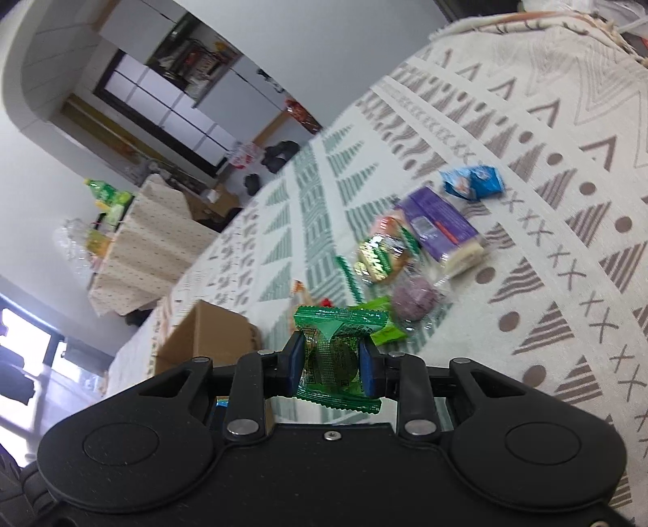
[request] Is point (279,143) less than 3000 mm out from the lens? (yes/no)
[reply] yes
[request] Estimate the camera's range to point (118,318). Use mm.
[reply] about 1507 mm
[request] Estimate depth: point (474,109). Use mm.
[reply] about 301 mm
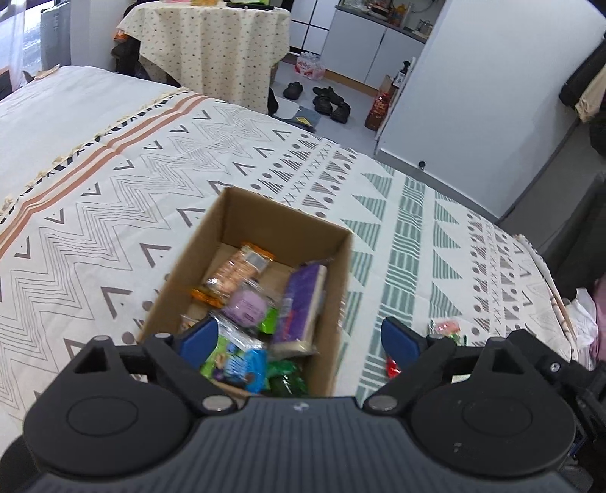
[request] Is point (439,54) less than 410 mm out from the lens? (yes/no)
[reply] no
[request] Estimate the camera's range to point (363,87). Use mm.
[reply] about 2222 mm
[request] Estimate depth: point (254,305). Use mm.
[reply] about 271 mm
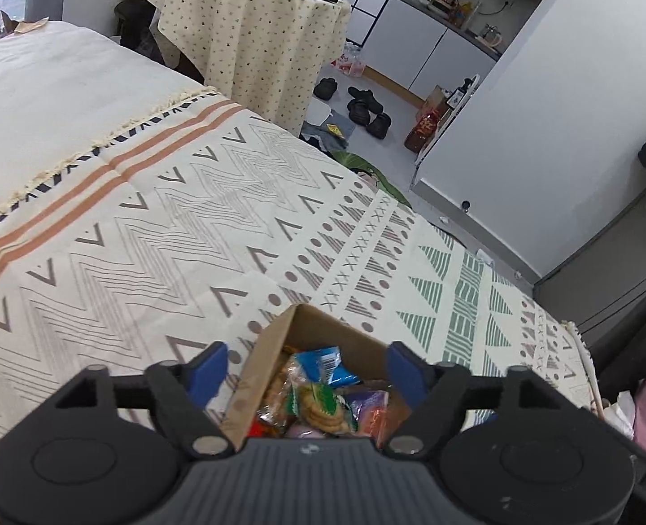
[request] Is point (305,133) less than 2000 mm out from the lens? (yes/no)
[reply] yes
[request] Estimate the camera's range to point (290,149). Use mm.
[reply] about 600 mm
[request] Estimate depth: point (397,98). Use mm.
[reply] about 2262 mm
